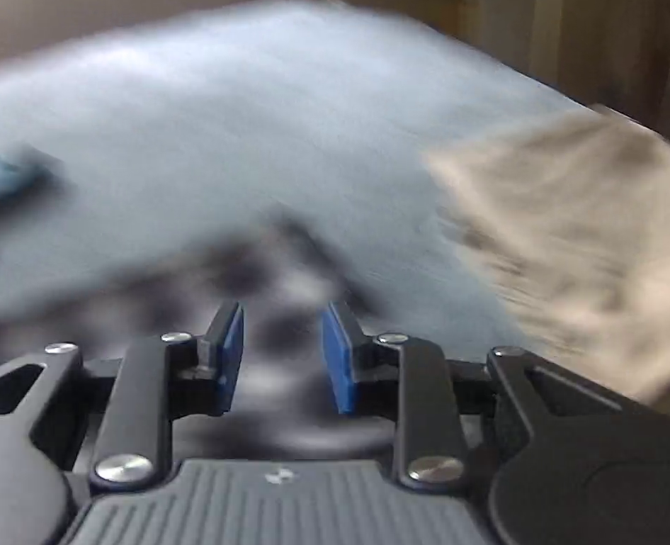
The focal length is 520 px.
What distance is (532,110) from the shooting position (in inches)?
19.59

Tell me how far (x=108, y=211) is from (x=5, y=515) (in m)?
0.384

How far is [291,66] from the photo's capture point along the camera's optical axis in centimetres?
60.6

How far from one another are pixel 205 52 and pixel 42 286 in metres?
0.460

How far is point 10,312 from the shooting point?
0.995 feet

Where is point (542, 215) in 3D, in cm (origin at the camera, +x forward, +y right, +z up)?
(26.4, 11.0, 2.7)

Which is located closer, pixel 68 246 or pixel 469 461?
pixel 469 461

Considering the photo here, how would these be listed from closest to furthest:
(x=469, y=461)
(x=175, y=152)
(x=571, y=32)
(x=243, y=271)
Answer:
(x=469, y=461) < (x=243, y=271) < (x=175, y=152) < (x=571, y=32)

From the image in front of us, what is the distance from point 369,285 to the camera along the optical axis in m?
0.324

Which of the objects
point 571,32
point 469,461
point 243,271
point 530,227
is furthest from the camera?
point 571,32

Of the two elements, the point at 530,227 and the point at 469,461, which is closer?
the point at 469,461

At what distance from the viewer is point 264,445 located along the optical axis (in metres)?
0.246

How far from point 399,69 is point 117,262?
0.402m

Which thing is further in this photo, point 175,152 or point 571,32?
point 571,32

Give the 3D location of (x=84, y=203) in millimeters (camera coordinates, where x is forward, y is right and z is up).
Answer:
(398, -206, 53)

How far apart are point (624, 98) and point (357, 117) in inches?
38.44

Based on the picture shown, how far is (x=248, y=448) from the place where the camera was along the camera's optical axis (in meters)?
0.244

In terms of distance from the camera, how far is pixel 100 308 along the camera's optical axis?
0.313m

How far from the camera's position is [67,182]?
0.425 meters

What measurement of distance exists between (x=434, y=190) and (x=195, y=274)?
0.188m

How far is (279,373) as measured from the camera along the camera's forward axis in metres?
0.279

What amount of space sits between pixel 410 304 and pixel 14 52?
1453mm

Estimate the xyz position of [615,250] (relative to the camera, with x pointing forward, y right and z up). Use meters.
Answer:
(0.245, 0.145, 0.006)
